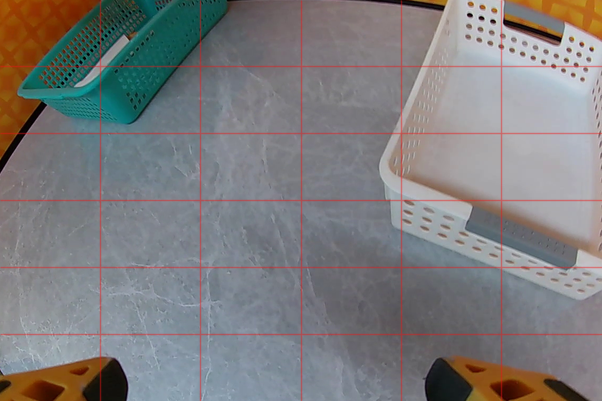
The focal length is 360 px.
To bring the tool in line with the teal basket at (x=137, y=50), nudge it left.
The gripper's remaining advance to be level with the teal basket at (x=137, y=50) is 37.3 centimetres.
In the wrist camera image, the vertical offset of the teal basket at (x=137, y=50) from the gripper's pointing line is 7.1 centimetres up.
